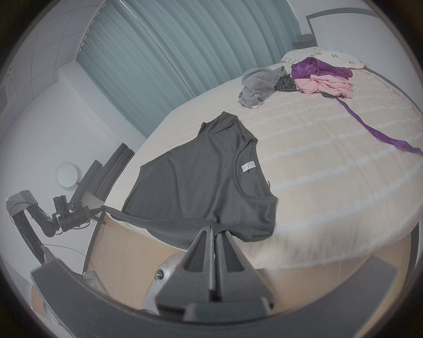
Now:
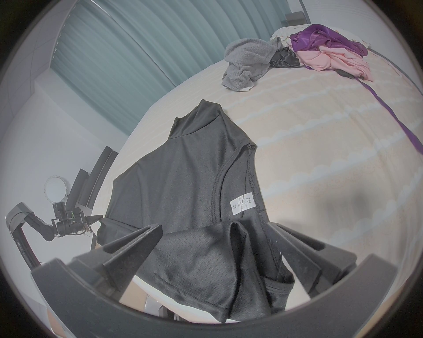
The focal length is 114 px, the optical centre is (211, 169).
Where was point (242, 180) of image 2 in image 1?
[248, 156]
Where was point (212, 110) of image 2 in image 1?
[231, 119]
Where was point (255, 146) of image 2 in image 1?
[257, 139]
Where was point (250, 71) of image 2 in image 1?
[259, 94]
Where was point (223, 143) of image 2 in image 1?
[238, 138]
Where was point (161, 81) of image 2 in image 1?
[182, 90]
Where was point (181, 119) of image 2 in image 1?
[207, 123]
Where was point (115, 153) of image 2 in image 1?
[130, 150]
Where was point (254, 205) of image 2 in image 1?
[255, 166]
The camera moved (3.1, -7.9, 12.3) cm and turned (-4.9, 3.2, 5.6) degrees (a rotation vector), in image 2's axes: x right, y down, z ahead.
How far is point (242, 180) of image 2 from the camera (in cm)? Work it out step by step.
Same point in image 1: (248, 156)
Lens distortion: small
Corrected for the turn = (248, 156) rotated by (4.9, -3.2, -5.6) degrees = (240, 143)
Disparity in y = 143 - 180 = -37 px
Pixels from centre = 143 - 169 = -26 px
Depth = (focal length · move down - pixels from centre · move ahead) / disparity = (114 · (-7.9) - (-26) · 12.3) / (-37) = (-900.6 - (-319.8)) / (-37) = -580.8 / (-37) = 15.7 cm
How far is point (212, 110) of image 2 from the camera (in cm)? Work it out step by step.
Same point in image 1: (231, 119)
Lens distortion: small
Corrected for the turn = (231, 119) rotated by (4.9, -3.2, -5.6) degrees = (220, 106)
Disparity in x = 220 - 212 = 8 px, too small to triangulate
Depth by eye ≈ 26.1 cm
